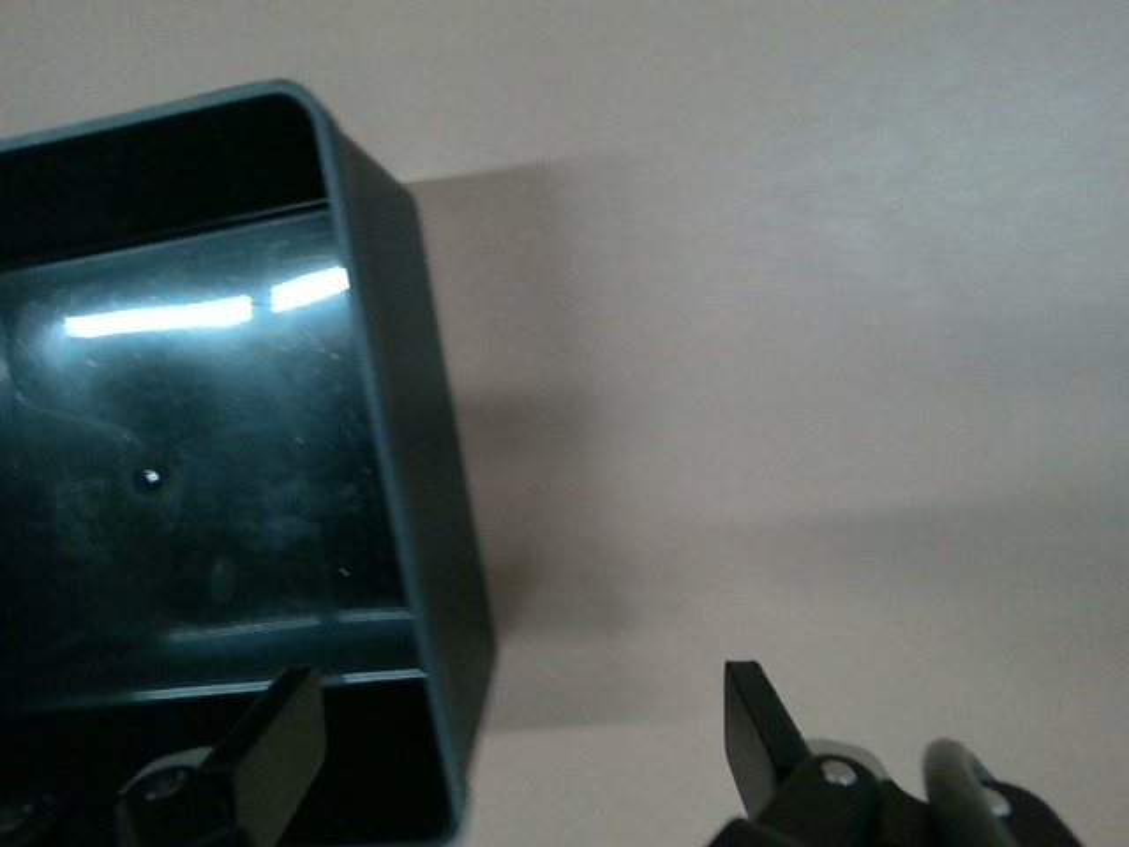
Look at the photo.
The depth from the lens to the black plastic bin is 31.5 centimetres.
